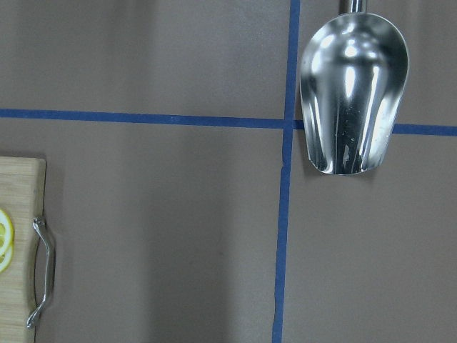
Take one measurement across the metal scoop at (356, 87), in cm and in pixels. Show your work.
Physical span ~ 9.6 cm
Opposite edges: (300, 87), (404, 87)
Span in pixels = 404 - 300 = 104 px
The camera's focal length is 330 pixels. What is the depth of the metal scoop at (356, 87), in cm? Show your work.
Depth = focal length * physical span / span in pixels = 330 * 9.6 / 104 = 30.5 cm
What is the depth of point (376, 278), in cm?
33.3
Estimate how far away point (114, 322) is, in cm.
35.4
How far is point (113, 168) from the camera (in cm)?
35.8
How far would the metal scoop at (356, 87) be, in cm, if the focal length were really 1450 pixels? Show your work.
Depth = focal length * physical span / span in pixels = 1450 * 9.6 / 104 = 133.8 cm
